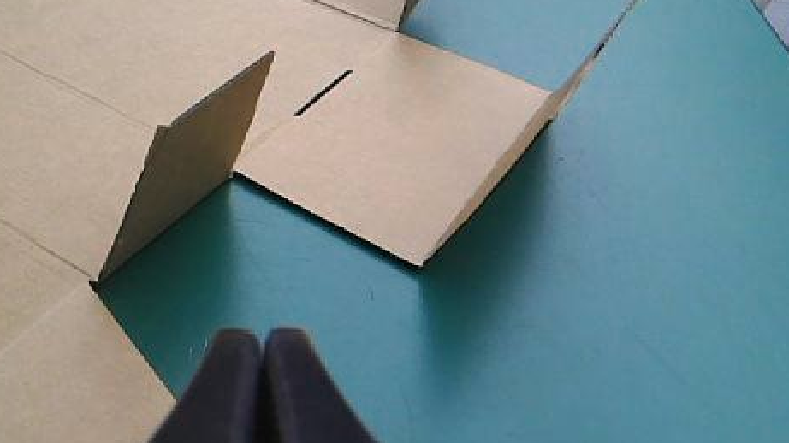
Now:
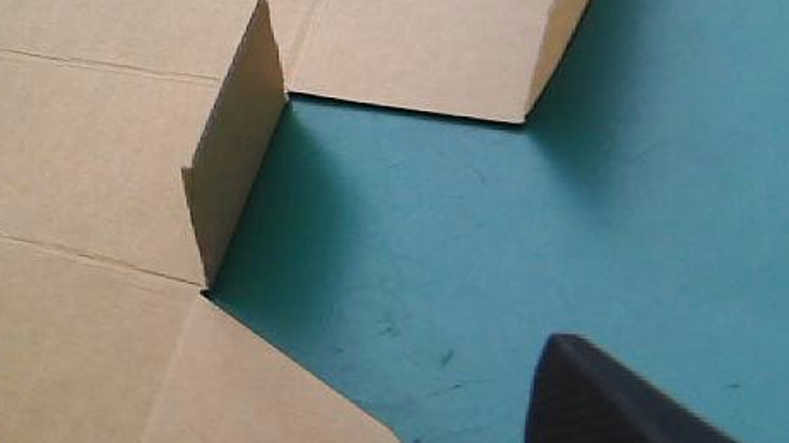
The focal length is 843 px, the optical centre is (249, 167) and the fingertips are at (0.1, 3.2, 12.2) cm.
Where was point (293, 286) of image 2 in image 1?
[175, 310]
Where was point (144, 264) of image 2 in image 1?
[45, 242]
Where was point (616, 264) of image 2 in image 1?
[460, 396]
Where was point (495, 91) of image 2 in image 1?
[406, 237]
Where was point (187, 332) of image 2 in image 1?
[60, 307]
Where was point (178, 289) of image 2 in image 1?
[68, 272]
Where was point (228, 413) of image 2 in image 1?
[66, 384]
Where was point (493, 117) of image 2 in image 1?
[398, 253]
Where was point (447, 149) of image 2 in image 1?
[350, 263]
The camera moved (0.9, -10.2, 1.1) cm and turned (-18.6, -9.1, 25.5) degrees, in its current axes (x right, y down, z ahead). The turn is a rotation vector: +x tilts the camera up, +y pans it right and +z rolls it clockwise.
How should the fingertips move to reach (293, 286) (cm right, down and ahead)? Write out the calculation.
Same point in image 1: (175, 310)
Lens distortion: small
Corrected for the turn = (175, 310) rotated by (18.6, 9.1, -25.5) degrees = (314, 31)
Shift in y = 31 - 286 = -255 px
Pixels from centre = 31 - 167 = -136 px
Depth = (focal length * move down - pixels from centre * move ahead) / shift = (843 * (-10.2) - (-136) * 1.1) / (-255) = (-8598.6 - (-149.6)) / (-255) = -8449 / (-255) = 33.1 cm
Right of the camera = (x - centre x) * depth / focal length = (293 - 249) * 33.1 / 843 = 1.7 cm
Down from the camera = (y - centre y) * depth / focal length = (286 - 167) * 33.1 / 843 = 4.7 cm
From the fingertips = (right, down, depth) - fingertips = (1.7, 4.7, 33.1) - (0.1, 3.2, 12.2) = (1.6, 1.5, 20.9) cm
Between the fingers? no
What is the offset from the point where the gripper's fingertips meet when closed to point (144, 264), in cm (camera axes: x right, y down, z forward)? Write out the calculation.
Same point in image 1: (45, 242)
Lens distortion: small
Corrected for the turn = (45, 242) rotated by (18.6, 9.1, -25.5) degrees = (169, 26)
Shift in y = 26 - 264 = -238 px
Pixels from centre = 26 - 167 = -141 px
Depth = (focal length * move down - pixels from centre * move ahead) / shift = (843 * (-10.2) - (-141) * 1.1) / (-238) = (-8598.6 - (-155.1)) / (-238) = -8443.5 / (-238) = 35.5 cm
Right of the camera = (x - centre x) * depth / focal length = (144 - 249) * 35.5 / 843 = -4.4 cm
Down from the camera = (y - centre y) * depth / focal length = (264 - 167) * 35.5 / 843 = 4.1 cm
From the fingertips = (right, down, depth) - fingertips = (-4.4, 4.1, 35.5) - (0.1, 3.2, 12.2) = (-4.5, 0.9, 23.3) cm
Between the fingers? no
